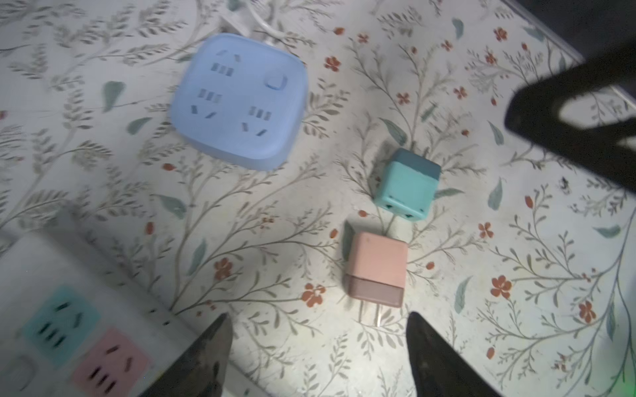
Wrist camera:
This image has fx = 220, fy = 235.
Input: If the pale blue rounded-square socket block at <240, 99> is pushed straight away from the teal plug at <407, 184>, which way does the pale blue rounded-square socket block at <240, 99> slide in the image, right or left?
Output: left
Input: Suppose a robot labels objects in order along a horizontal pass, and the pale blue rounded-square socket block at <240, 99> gets a later label than the pink plug at <377, 268>. Did it start at the right or left?
Output: right
